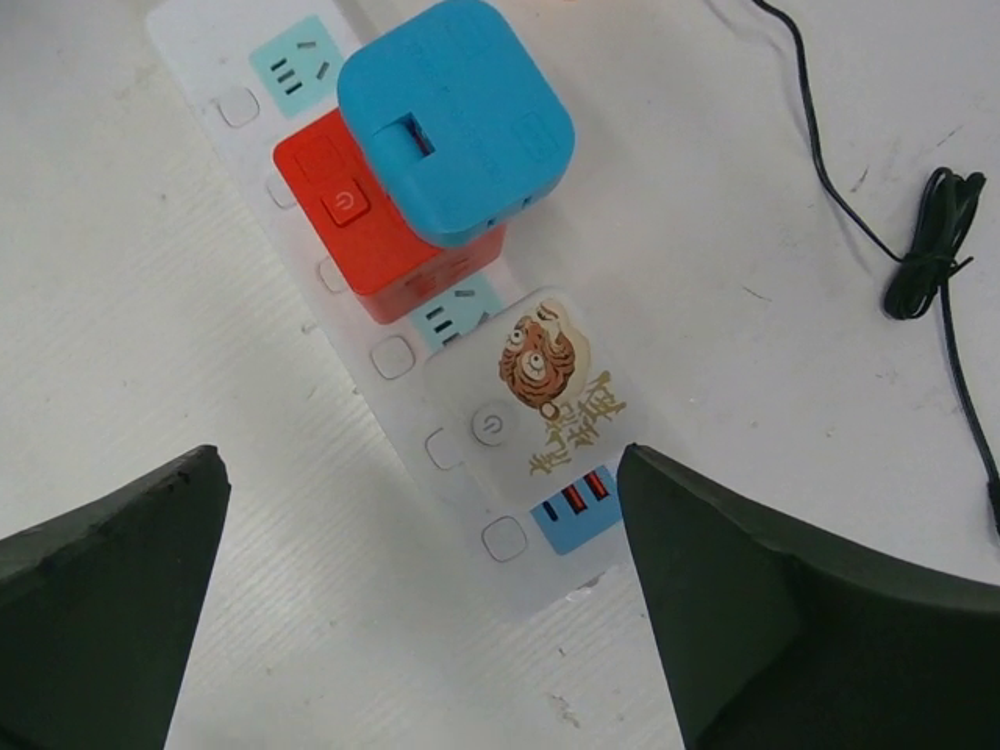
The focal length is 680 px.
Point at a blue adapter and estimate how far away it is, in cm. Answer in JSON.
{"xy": [458, 117], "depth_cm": 19.6}
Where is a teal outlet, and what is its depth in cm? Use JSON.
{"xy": [297, 61], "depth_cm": 27.5}
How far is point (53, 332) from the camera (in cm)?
30.8
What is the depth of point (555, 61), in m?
0.30
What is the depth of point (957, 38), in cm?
29.3
